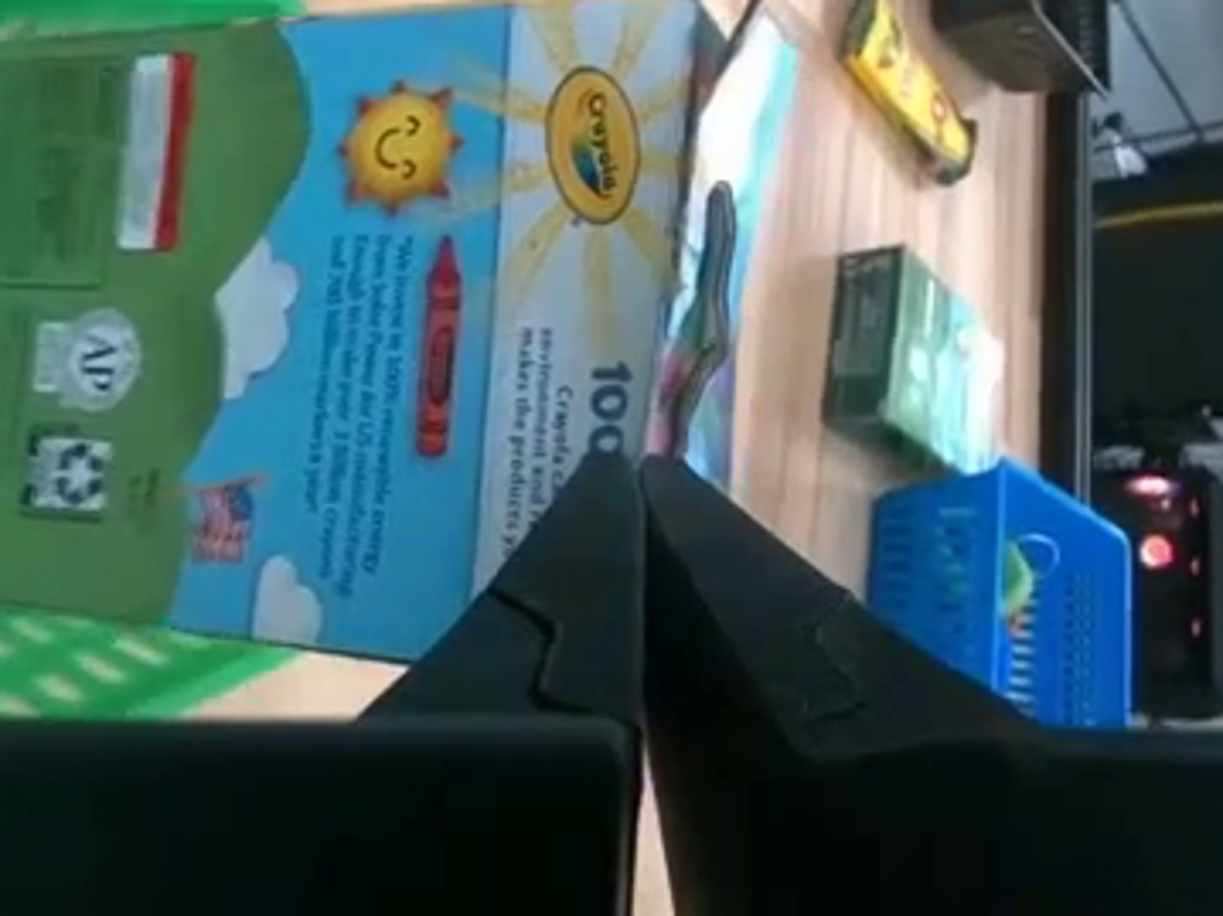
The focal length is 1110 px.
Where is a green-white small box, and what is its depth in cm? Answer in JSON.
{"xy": [914, 359], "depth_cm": 42.9}
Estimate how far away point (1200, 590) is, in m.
2.29
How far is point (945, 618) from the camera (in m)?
0.40
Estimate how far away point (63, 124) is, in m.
0.15
